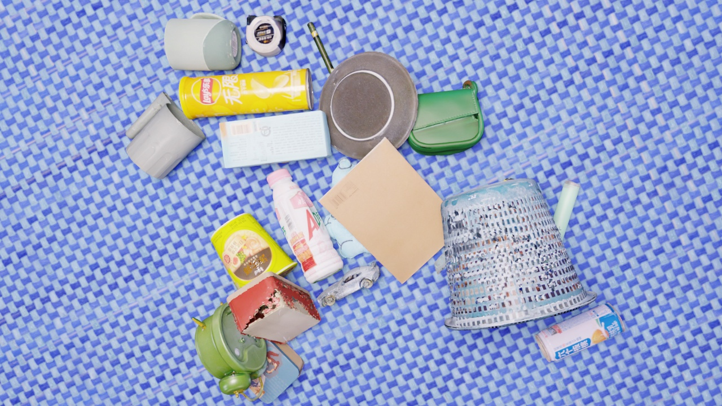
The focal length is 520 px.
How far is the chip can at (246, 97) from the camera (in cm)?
86.7
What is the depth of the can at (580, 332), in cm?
87.5
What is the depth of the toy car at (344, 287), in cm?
88.6
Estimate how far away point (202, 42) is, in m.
0.826
